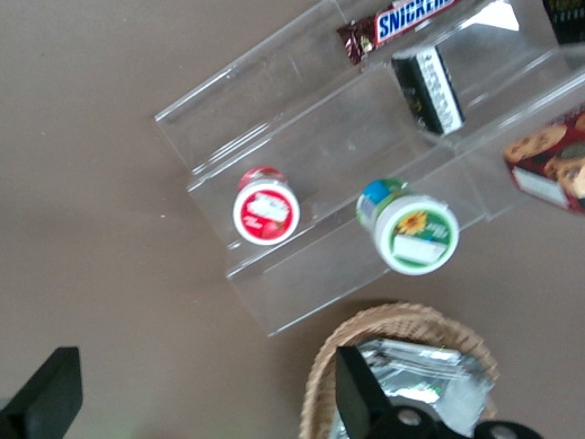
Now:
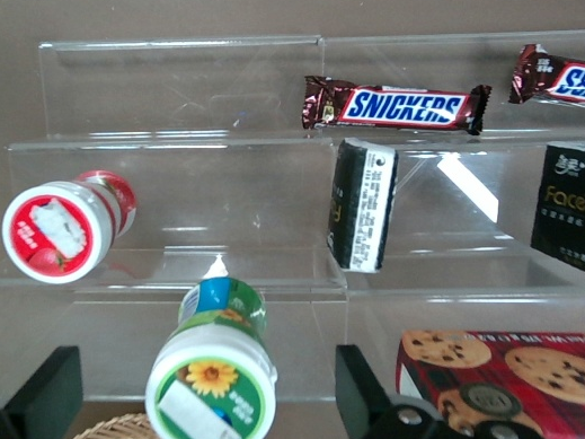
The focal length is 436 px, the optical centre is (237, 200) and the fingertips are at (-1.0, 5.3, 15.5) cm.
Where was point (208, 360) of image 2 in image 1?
[406, 216]
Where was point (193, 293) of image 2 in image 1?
[362, 200]
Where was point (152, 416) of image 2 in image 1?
[393, 262]
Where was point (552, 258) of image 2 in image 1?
[579, 44]
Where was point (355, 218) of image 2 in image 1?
[431, 101]
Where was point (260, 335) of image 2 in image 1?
[421, 193]
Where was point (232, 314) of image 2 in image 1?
[397, 192]
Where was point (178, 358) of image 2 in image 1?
[390, 224]
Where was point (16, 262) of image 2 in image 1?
[255, 241]
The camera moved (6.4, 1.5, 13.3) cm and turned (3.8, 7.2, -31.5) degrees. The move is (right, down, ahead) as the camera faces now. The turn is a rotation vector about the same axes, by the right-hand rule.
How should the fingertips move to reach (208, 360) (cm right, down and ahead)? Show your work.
Match in image 1: (406, 216)
Lens distortion: small
Without the rotation = (406, 216) rotated by (-3.8, -7.2, 31.5) degrees = (310, 312)
Shift in x = 310 - 208 = 102 px
Pixels from centre = 310 - 237 = 73 px
Depth = (focal length × move right - pixels from centre × move ahead) / shift = (436 × 6.4 - 73 × 13.3) / 102 = (2790.4 - 970.9) / 102 = 1819.5 / 102 = 17.8 cm
Right of the camera = (x - centre x) × depth / focal length = (208 - 237) × 17.8 / 436 = -1.2 cm
Down from the camera = (y - centre y) × depth / focal length = (360 - 200) × 17.8 / 436 = 6.5 cm
Offset = (right, down, depth) - fingertips = (-1.2, 6.5, 17.8) - (-1.0, 5.3, 15.5) = (-0.2, 1.2, 2.3) cm
Would closing now pinch that exact spot? no
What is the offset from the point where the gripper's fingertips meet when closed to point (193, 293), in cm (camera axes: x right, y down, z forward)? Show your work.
Match in image 1: (362, 200)
Lens distortion: small
Without the rotation = (362, 200) rotated by (-3.8, -7.2, 31.5) degrees = (282, 277)
Shift in x = 282 - 193 = 89 px
Pixels from centre = 282 - 237 = 45 px
Depth = (focal length × move right - pixels from centre × move ahead) / shift = (436 × 6.4 - 45 × 13.3) / 89 = (2790.4 - 598.5) / 89 = 2191.9 / 89 = 24.6 cm
Right of the camera = (x - centre x) × depth / focal length = (193 - 237) × 24.6 / 436 = -2.5 cm
Down from the camera = (y - centre y) × depth / focal length = (293 - 200) × 24.6 / 436 = 5.2 cm
Offset = (right, down, depth) - fingertips = (-2.5, 5.2, 24.6) - (-1.0, 5.3, 15.5) = (-1.5, -0.1, 9.1) cm
Would closing now pinch that exact spot? no
